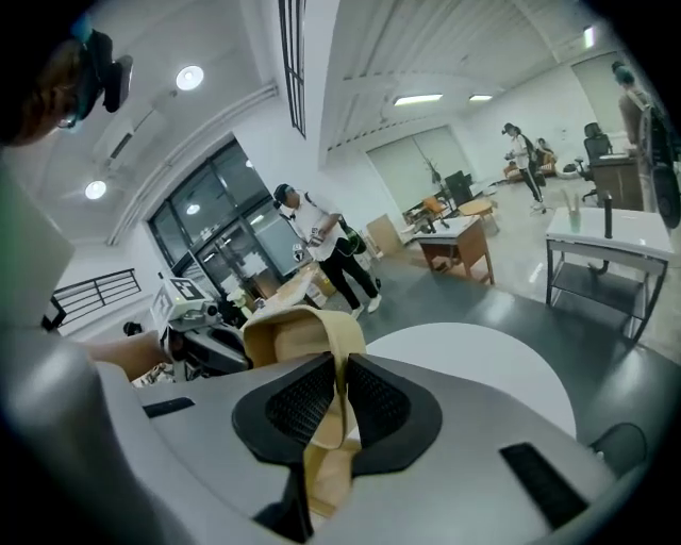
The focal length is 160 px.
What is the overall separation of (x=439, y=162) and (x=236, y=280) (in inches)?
250.59

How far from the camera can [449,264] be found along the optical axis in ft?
5.995

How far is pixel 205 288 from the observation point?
3.327 meters

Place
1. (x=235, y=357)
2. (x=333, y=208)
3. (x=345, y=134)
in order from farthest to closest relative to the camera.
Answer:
(x=345, y=134) > (x=333, y=208) > (x=235, y=357)

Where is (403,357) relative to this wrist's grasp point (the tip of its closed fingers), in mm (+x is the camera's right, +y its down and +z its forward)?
(146, 128, 222)

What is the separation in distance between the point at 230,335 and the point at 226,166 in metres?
4.683

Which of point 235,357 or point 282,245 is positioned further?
point 282,245

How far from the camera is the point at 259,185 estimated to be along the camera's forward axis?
3.223m

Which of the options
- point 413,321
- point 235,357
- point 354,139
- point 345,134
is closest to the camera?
point 235,357

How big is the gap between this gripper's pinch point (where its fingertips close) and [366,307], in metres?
1.888

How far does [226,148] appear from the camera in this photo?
2.846 metres

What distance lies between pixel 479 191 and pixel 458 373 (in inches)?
240.54

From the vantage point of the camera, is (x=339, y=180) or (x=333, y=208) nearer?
(x=333, y=208)

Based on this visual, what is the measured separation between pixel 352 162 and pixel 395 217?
166.9 centimetres

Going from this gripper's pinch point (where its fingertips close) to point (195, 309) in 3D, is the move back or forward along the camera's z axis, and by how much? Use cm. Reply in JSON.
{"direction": "forward", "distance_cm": 11.0}

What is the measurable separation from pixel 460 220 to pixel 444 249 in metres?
0.350

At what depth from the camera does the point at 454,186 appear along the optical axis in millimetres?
3592

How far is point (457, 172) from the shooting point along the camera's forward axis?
3485 mm

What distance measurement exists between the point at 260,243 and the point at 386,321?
10.845 feet

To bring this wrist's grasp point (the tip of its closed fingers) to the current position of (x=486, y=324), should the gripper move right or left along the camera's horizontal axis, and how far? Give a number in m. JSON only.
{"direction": "right", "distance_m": 0.956}

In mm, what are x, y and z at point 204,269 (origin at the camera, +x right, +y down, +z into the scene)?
(-3382, -174, 3282)

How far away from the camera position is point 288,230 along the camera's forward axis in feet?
11.716

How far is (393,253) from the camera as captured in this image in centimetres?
328.5

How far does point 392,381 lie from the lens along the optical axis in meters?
0.068

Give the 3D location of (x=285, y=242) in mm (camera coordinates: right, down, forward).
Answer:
(-1310, -808, 3600)

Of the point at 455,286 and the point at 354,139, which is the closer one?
the point at 455,286

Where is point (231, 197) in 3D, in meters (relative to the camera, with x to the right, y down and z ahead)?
(-2.600, -1.871, 3.142)
